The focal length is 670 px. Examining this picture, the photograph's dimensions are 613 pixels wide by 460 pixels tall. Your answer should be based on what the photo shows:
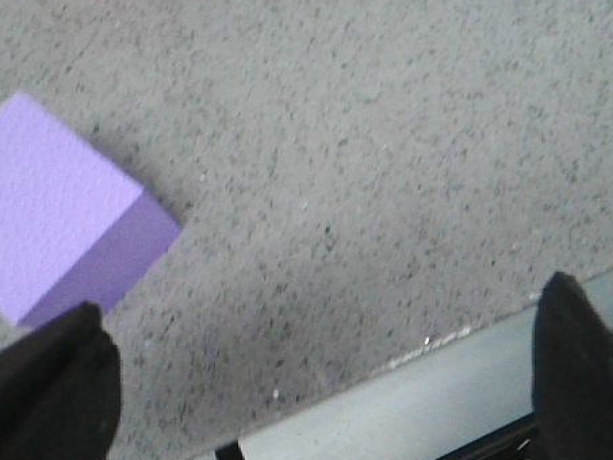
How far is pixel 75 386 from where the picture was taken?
9.0 cm

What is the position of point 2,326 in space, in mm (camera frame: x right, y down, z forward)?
(-122, 39, 277)

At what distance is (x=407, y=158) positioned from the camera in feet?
0.95

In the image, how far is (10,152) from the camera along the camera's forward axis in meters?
0.23

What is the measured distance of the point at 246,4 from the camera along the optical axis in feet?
1.02

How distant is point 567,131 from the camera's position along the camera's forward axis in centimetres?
29.2

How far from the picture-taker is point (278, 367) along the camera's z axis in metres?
0.27

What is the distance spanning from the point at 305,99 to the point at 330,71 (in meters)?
0.02

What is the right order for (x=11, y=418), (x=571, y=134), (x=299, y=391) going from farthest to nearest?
(x=571, y=134) > (x=299, y=391) > (x=11, y=418)

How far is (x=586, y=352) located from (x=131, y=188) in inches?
6.73

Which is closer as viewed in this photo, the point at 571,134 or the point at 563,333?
the point at 563,333

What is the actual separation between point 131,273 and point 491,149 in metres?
0.16

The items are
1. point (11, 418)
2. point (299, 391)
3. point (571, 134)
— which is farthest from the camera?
point (571, 134)

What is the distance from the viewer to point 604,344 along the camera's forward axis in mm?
89

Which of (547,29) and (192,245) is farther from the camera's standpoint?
(547,29)

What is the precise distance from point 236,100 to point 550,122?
0.14 meters

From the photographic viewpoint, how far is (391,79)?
301 mm

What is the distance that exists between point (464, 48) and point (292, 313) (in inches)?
5.71

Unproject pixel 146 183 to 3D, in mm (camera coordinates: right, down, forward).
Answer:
(-69, -20, 291)

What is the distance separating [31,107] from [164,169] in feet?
0.22

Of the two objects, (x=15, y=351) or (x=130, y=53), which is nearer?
(x=15, y=351)

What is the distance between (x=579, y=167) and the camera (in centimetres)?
28.8

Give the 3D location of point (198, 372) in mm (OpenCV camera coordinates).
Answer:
(-43, 57, 270)
